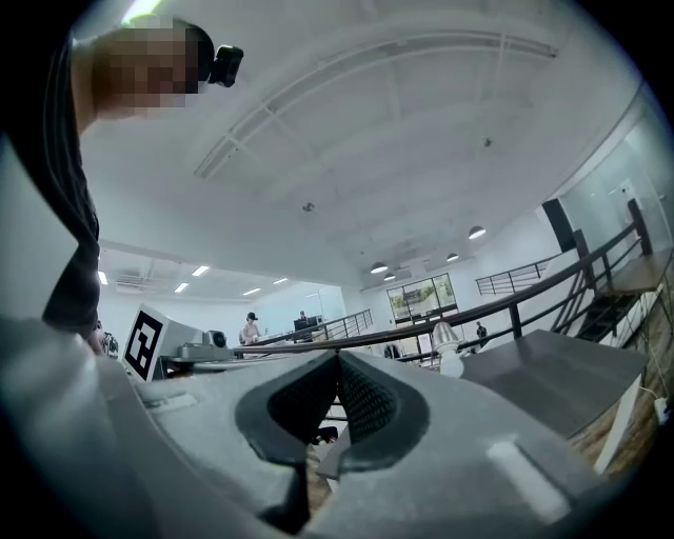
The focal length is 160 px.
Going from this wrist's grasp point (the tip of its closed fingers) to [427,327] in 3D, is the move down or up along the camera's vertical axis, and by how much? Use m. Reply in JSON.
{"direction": "down", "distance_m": 0.356}

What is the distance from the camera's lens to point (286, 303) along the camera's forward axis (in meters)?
5.770

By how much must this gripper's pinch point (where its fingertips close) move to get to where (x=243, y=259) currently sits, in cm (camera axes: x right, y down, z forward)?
(-151.1, -20.9, 221.9)

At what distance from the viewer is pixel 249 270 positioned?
2400 mm

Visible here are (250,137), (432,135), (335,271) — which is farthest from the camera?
(335,271)

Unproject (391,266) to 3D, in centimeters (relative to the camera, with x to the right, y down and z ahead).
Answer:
(218.8, -9.7, 638.8)

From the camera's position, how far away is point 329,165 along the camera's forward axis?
97.50 inches

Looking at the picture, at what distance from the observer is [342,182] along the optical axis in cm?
291.5

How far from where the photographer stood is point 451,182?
126.17 inches

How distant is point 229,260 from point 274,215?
4.430 ft

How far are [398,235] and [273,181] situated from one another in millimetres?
4277

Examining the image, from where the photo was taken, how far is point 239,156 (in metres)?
1.795

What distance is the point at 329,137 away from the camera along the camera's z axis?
1963 millimetres

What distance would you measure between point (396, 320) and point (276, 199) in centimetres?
591.7

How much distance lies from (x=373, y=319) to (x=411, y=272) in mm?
2499

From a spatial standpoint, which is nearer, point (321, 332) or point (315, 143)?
point (315, 143)

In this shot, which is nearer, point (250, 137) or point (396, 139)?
point (250, 137)

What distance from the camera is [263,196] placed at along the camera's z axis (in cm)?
272.5

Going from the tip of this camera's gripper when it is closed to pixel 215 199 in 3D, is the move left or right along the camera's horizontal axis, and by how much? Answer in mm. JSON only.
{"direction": "left", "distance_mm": 1823}

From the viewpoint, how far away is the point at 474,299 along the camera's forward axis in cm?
555.5

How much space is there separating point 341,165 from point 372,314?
539.4 cm

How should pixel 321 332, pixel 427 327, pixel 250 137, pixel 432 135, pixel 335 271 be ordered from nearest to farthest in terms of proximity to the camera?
pixel 427 327 → pixel 250 137 → pixel 432 135 → pixel 321 332 → pixel 335 271

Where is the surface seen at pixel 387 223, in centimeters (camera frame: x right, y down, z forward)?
(145.6, -136.7, 454.8)

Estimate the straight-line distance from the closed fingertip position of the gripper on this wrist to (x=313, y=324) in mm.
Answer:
4606

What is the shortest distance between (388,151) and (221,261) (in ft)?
10.620

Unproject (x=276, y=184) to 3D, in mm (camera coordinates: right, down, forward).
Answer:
(-1117, -1524, 2558)

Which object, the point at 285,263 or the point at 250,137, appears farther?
the point at 285,263
